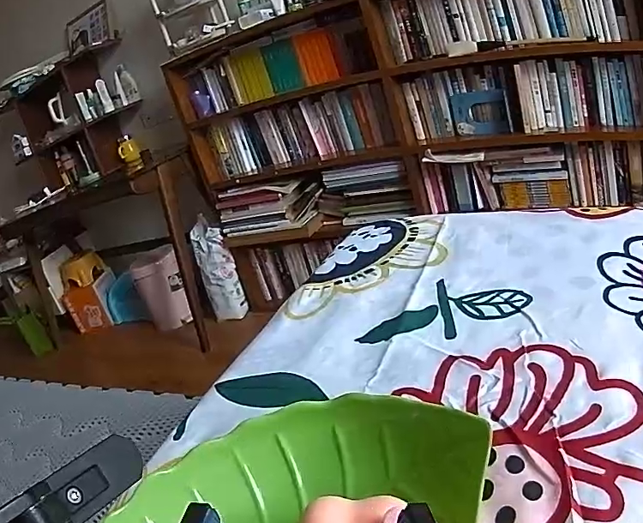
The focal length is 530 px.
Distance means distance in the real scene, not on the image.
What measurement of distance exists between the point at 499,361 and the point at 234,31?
1.669 meters

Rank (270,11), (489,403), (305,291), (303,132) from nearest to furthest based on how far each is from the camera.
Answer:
(489,403) → (305,291) → (270,11) → (303,132)

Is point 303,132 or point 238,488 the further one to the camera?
point 303,132

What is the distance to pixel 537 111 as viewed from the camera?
4.604 ft

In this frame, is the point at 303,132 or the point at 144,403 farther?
the point at 303,132

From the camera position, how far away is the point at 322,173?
181.1 cm

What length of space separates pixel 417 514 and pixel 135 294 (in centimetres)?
251.1

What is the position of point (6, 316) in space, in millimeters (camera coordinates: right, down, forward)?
(-1942, 251, 2846)

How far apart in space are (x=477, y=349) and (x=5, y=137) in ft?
10.150

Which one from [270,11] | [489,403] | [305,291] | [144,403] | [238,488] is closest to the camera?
[238,488]

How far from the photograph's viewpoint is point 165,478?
244 millimetres

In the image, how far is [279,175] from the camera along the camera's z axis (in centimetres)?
189.7

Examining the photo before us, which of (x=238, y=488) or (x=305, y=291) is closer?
(x=238, y=488)

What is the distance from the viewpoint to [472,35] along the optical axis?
140.6 centimetres

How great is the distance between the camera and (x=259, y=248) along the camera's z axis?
6.770 ft

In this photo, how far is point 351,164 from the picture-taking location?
173.8 centimetres

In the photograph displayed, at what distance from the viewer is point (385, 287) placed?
1.462 ft

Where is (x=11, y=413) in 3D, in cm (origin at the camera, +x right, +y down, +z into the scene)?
(-81.0, 35.7, 116.2)

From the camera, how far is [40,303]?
2598 mm

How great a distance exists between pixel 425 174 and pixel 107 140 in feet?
4.742

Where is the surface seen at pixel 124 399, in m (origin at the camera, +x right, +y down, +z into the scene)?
(-0.427, 0.286, 1.057)

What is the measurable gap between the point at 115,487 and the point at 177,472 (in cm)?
10.5

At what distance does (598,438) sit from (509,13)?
55.78 inches
